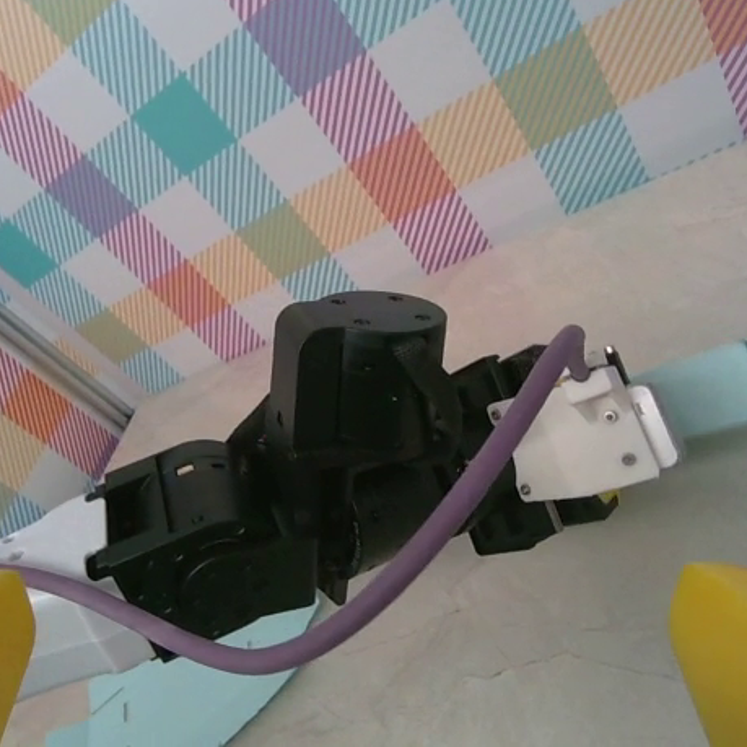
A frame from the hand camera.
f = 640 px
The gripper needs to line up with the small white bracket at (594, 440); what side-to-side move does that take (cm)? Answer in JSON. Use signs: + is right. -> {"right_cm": 11.5}
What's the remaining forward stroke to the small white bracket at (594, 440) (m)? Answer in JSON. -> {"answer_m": 0.178}
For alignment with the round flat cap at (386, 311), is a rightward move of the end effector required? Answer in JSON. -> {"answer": true}
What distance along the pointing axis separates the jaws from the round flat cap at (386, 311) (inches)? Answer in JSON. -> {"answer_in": 7.3}
